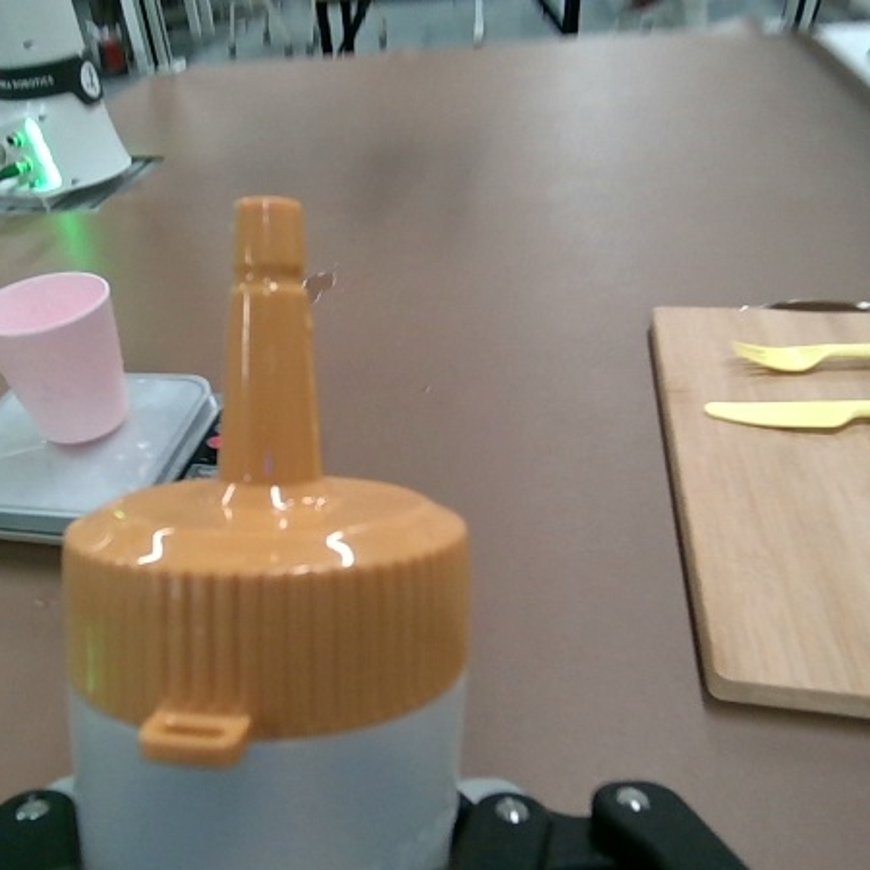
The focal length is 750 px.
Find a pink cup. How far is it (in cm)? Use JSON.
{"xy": [70, 339], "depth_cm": 40.2}
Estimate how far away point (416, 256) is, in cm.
70.1
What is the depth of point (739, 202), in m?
0.724
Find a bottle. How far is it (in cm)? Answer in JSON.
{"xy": [267, 613], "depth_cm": 8.0}
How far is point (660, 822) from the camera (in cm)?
9.7
